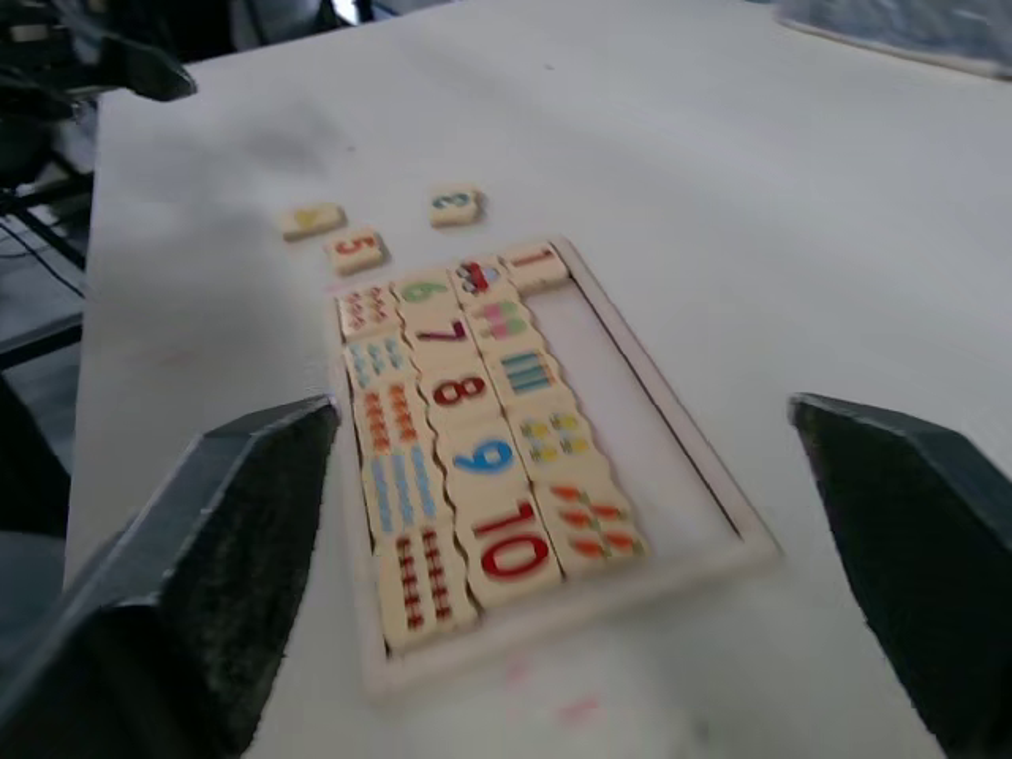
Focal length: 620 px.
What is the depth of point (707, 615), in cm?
17.5
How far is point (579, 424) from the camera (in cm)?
22.8
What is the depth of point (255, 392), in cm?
26.6
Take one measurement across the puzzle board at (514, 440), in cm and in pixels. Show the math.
Real span ≈ 12.9 cm
Edges: (342, 501), (667, 387)
Span in pixels = sqrt((667 - 342)^2 + (501 - 387)^2) = 344 px
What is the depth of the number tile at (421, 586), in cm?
18.8
